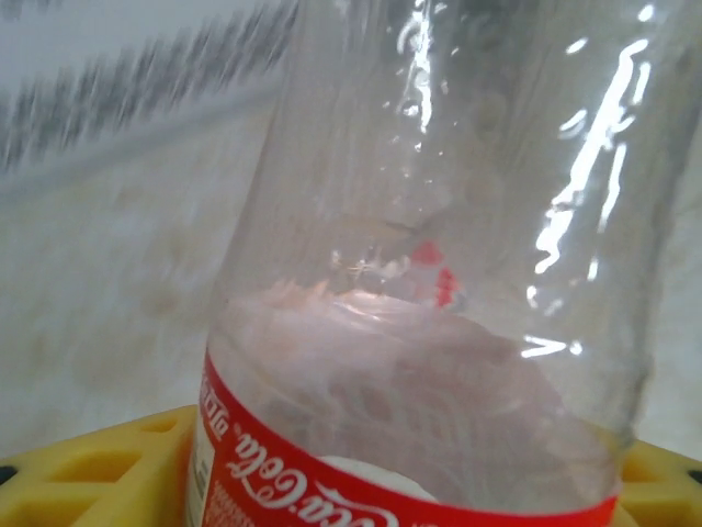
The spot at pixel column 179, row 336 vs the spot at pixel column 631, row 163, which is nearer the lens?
the spot at pixel column 179, row 336
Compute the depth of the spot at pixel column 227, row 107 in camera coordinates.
0.530 meters
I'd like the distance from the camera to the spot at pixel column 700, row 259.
0.423 meters
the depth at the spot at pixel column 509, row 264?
0.398 meters
